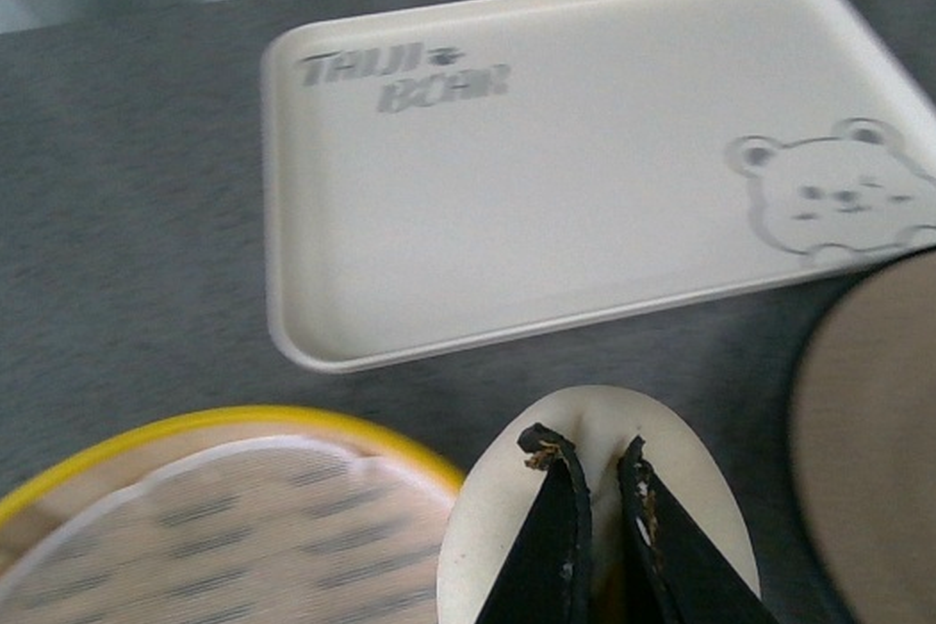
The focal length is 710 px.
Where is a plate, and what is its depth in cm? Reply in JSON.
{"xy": [517, 164], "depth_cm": 40.0}
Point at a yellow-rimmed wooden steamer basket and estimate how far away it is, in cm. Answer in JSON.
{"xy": [216, 580], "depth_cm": 24.5}
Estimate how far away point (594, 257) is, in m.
0.357
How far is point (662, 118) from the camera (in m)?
0.423
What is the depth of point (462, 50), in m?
0.464
